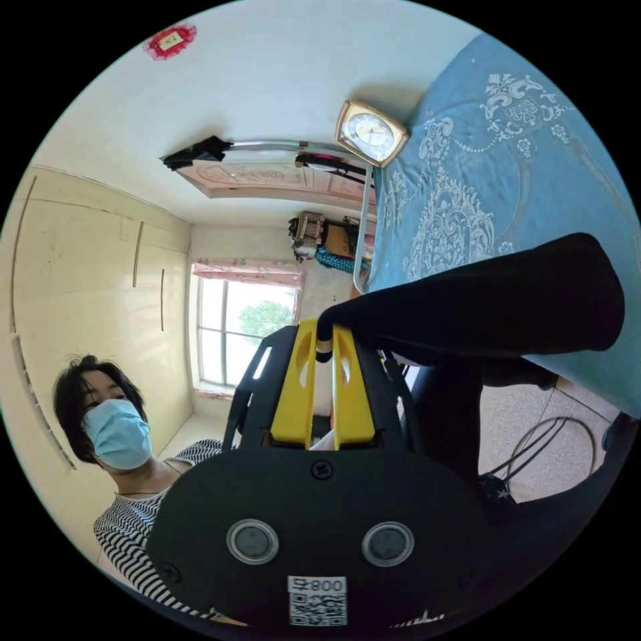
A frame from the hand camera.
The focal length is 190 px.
Between the spot at pixel (335, 162) and the spot at pixel (280, 197), what's closest to the camera? -> The spot at pixel (335, 162).
Looking at this photo, what's the depth of the spot at pixel (320, 158) in m? Roughly is fine. -> About 1.3 m.
How much farther than the spot at pixel (406, 270) is the spot at pixel (316, 229) from the camera in m? Roughly is fine. -> About 2.2 m.
Find the depth of the spot at pixel (483, 249). Give it in m. Roughly is fine. -> About 0.4 m.
How far is the spot at pixel (214, 191) from me, looking through this camera in m? Roughly is fine. -> About 2.3 m.
Measure how far the spot at pixel (335, 162) and the spot at pixel (214, 191) are from each other. Give it in m. Roughly is fine. -> About 2.2 m.
